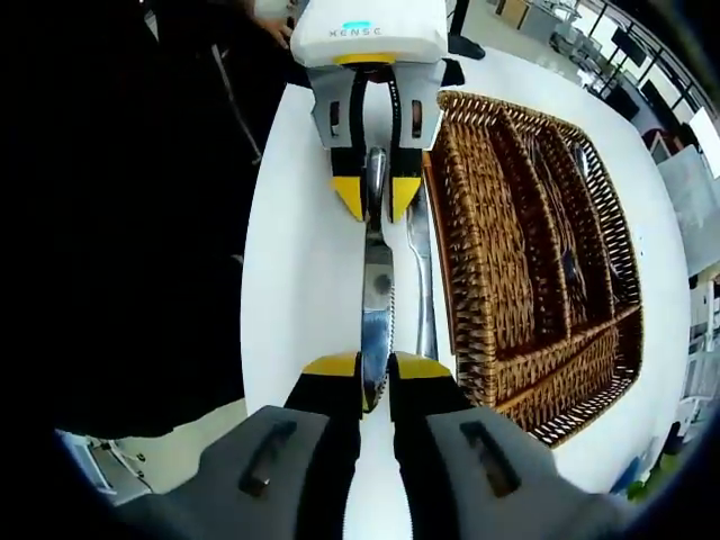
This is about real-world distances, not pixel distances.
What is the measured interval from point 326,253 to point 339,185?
0.195 feet

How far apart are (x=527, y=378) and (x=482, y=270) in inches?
5.05

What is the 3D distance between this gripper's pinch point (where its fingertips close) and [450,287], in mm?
84

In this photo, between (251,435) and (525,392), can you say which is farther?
(525,392)

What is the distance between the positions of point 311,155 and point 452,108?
0.162 metres

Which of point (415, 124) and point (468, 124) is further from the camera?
point (468, 124)

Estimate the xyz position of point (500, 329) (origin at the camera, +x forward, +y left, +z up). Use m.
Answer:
(0.177, -0.110, -0.068)

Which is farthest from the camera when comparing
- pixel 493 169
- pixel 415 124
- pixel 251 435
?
pixel 493 169

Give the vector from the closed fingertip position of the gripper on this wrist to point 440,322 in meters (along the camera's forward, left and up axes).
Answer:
(0.056, -0.044, -0.004)

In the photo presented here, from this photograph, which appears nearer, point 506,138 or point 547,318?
point 547,318

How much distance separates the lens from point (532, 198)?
183mm

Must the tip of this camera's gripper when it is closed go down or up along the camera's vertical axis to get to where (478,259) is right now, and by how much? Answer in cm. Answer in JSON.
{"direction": "up", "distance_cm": 4.9}

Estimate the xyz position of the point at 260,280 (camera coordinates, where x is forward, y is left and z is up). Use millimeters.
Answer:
(190, 98, -26)

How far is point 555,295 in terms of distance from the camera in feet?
0.511

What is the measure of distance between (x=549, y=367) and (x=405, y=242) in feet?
0.634

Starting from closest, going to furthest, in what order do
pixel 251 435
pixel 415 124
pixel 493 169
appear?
1. pixel 251 435
2. pixel 415 124
3. pixel 493 169

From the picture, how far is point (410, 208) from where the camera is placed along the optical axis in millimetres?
211

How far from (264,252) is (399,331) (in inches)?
5.30

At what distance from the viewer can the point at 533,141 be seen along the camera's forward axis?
0.790 ft

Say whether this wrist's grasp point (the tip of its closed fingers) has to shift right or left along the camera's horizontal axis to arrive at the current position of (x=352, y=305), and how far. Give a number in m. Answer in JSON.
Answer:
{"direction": "left", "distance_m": 0.027}

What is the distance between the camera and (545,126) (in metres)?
0.219

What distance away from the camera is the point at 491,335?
13.2 cm

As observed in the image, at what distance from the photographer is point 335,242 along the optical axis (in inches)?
7.98

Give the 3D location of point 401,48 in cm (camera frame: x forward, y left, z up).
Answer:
(6.8, -1.1, 7.8)

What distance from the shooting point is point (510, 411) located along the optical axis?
0.153 meters

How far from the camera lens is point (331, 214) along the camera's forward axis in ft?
0.691

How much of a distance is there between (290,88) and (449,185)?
26.6 centimetres
